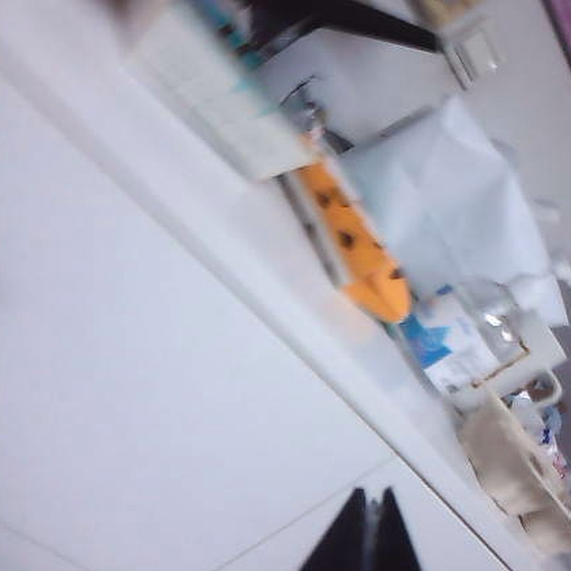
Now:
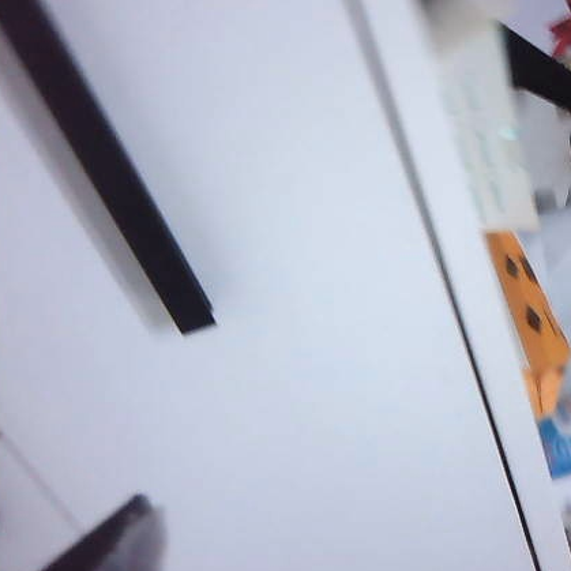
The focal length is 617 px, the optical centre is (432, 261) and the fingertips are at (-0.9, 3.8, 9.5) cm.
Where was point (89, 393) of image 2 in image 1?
out of view
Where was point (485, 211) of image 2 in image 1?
[254, 162]
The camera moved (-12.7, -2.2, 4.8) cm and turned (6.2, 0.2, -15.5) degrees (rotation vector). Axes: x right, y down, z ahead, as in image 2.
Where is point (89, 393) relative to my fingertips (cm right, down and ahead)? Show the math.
Match in image 1: out of view, so can't triangulate
Depth by eye: about 24.9 cm
Right of the camera = (x - centre x) * depth / focal length = (89 - 432) * 24.9 / 617 = -13.8 cm
Down from the camera = (y - centre y) * depth / focal length = (393 - 261) * 24.9 / 617 = 5.3 cm
From the fingertips = (right, down, depth) - fingertips = (-13.8, 5.3, 24.9) - (-0.9, 3.8, 9.5) = (-12.9, 1.5, 15.4) cm
If I closed now, would that point be between the fingertips? no
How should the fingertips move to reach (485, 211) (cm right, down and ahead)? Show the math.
Match in image 1: (254, 162)
Lens distortion: small
Without the rotation = (254, 162) rotated by (-6.2, -0.2, 15.5) degrees = (278, 185)
Disparity in x = 278 - 485 = -207 px
Pixels from centre = 278 - 432 = -154 px
Depth = (focal length * move right - pixels from centre * move ahead) / disparity = (617 * (-12.7) - (-154) * 4.8) / (-207) = (-7835.9 - (-739.2)) / (-207) = -7096.7 / (-207) = 34.3 cm
Right of the camera = (x - centre x) * depth / focal length = (485 - 432) * 34.3 / 617 = 2.9 cm
Down from the camera = (y - centre y) * depth / focal length = (211 - 261) * 34.3 / 617 = -2.8 cm
From the fingertips = (right, down, depth) - fingertips = (2.9, -2.8, 34.3) - (-0.9, 3.8, 9.5) = (3.8, -6.6, 24.8) cm
If I closed now, would that point be between the fingertips? no
